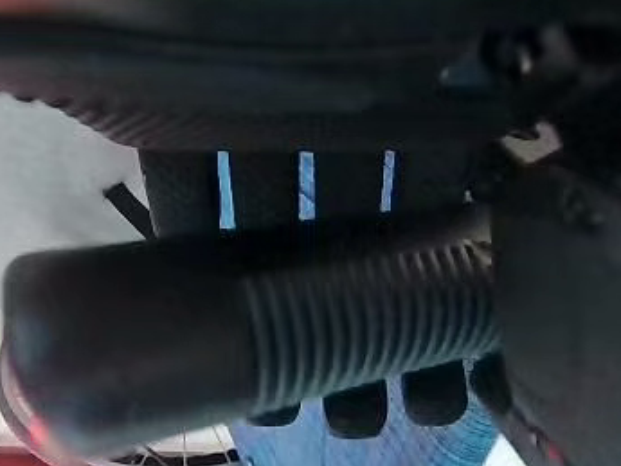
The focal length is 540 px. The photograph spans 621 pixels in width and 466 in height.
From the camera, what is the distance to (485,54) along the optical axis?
64mm

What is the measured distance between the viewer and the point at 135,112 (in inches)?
2.59

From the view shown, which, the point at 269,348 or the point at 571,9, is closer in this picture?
the point at 571,9

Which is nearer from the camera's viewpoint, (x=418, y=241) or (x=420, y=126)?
(x=420, y=126)

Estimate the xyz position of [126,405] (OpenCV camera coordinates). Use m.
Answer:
(-0.025, 0.023, 0.071)

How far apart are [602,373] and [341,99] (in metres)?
0.045

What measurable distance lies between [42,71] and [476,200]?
0.226 feet

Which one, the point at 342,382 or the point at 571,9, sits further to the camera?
the point at 342,382

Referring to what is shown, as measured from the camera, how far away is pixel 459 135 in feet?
0.249

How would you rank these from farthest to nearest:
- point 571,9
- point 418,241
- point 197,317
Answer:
point 418,241, point 197,317, point 571,9

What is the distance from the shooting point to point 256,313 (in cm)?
7.7

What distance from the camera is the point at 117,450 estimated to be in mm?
78

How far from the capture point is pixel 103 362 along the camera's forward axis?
69 mm

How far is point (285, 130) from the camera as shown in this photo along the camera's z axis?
7.3 cm

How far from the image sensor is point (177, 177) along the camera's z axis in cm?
11.1

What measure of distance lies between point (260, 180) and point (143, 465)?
53.2cm

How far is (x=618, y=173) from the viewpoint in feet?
0.195

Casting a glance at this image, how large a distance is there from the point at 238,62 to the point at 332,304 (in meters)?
0.039

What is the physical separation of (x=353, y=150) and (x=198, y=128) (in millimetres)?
22

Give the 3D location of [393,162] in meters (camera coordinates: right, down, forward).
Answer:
(0.015, -0.012, 0.104)

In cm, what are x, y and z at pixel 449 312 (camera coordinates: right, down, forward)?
(2.3, 1.3, 8.9)

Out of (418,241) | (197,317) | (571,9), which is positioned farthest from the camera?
(418,241)
